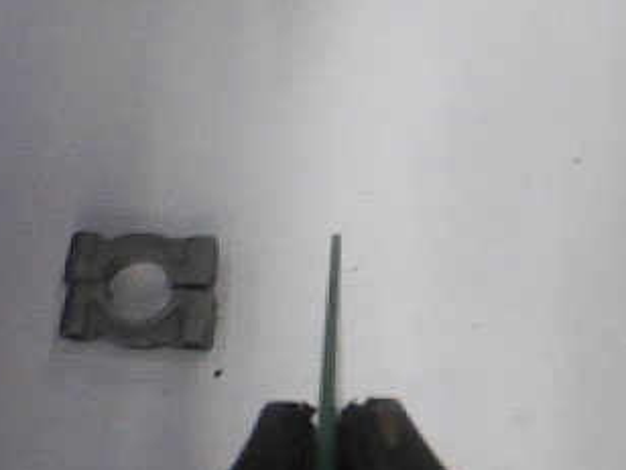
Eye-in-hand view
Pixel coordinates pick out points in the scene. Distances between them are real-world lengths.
> What distance is there between the spot at (x=175, y=277) and the spot at (x=618, y=275)?
approximately 15.7 cm
> Estimate the distance between the camera and the spot at (x=618, y=275).
approximately 35.3 cm
> More than 92 cm between the camera and the spot at (x=157, y=141)?
no
> The spot at (x=618, y=302) is how far from the spot at (x=608, y=100)?
approximately 8.3 cm
> What distance separates the spot at (x=580, y=281) from the camera?
approximately 35.3 cm
> How far is the spot at (x=618, y=302) from me, looking through this camera?
approximately 34.9 cm
